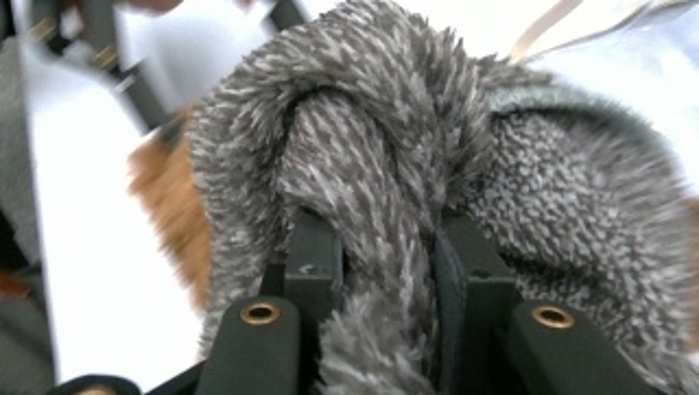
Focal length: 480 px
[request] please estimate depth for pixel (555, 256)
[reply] Pixel (555, 256) sits about 94 mm away.
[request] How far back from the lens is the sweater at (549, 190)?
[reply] Maybe 97 mm.
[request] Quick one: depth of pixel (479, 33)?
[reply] Around 338 mm.
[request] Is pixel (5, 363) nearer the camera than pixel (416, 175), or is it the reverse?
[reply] Should be pixel (416, 175).
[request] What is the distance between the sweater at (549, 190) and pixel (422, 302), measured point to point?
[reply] About 38 mm.
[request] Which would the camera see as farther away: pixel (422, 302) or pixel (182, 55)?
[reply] Pixel (182, 55) sits farther back.
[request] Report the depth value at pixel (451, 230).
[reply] That's 87 mm.
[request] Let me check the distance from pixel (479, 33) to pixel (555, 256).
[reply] Close to 279 mm.
